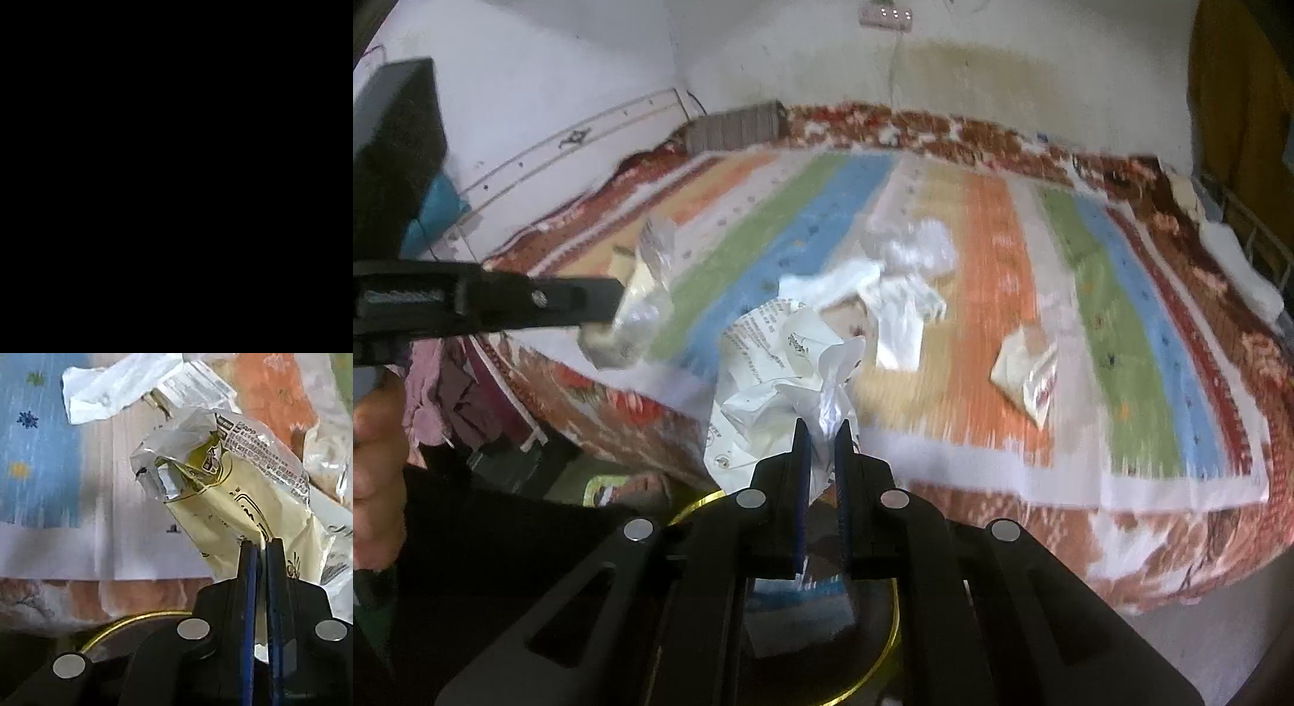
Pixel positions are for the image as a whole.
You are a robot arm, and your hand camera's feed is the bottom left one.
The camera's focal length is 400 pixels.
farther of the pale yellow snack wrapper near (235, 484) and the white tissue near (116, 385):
The white tissue
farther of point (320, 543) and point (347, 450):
Point (347, 450)
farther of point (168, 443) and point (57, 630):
Point (57, 630)
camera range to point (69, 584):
12.9 inches
